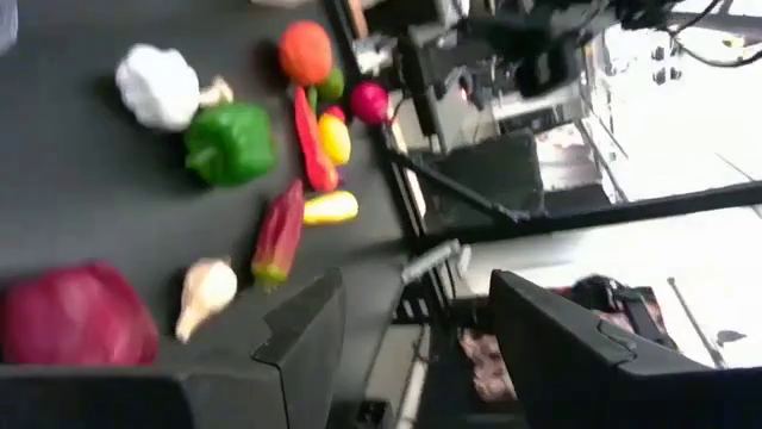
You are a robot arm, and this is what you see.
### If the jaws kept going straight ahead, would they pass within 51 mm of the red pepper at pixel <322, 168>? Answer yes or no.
no

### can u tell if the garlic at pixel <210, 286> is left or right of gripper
left

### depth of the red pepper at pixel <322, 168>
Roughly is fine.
524 mm from the camera.

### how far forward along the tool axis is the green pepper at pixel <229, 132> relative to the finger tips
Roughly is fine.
It's 231 mm.

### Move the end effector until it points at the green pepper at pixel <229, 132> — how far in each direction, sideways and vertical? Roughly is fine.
Roughly 141 mm to the left and 13 mm up.

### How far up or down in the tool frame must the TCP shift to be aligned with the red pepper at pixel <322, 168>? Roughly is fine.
The up/down move of the end effector in its own frame that lines it up with the red pepper at pixel <322, 168> is 60 mm down.

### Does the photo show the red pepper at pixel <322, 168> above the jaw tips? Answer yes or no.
Yes.

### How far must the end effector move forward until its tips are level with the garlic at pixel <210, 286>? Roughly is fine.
The garlic at pixel <210, 286>: 181 mm.

